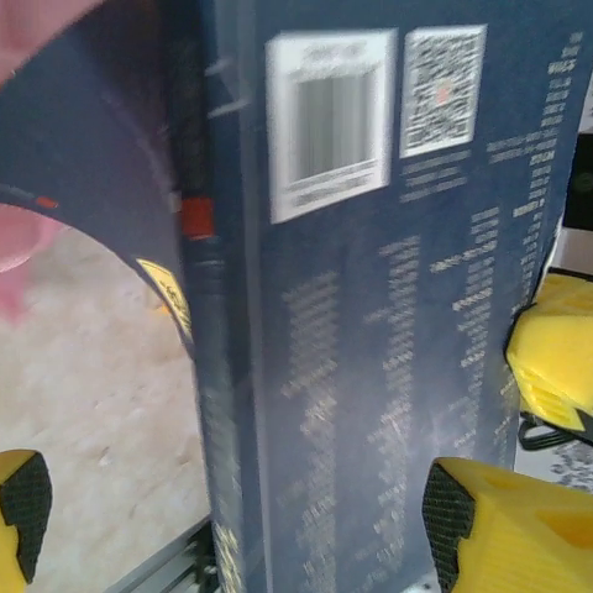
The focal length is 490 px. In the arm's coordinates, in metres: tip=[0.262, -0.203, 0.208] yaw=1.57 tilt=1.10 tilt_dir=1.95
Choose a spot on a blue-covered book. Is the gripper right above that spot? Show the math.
Blue-covered book: pixel (341, 173)
Spot straight below the gripper: left of the picture
Gap right in the picture ~ 0.014 m
Gap up in the picture ~ 0.058 m
Picture right, in the arm's axes = (cos(yaw), sin(yaw)) = (cos(1.57), sin(1.57)) = (0.001, 1.000)
Picture up, in the arm's axes = (-sin(yaw), cos(yaw)) = (-1.000, 0.001)
Move = gap right * picture right + gap up * picture up = 0.014 * (0.001, 1.000) + 0.058 * (-1.000, 0.001) = (-0.058, 0.014) m
Goal = tip + move = (0.262, -0.203) + (-0.058, 0.014) = (0.204, -0.189) m
Length of the move = sqrt((-0.058)**2 + 0.014**2) = 0.060 m
Lined up (within 0.02 m)? 0.060 >= 0.02, so no
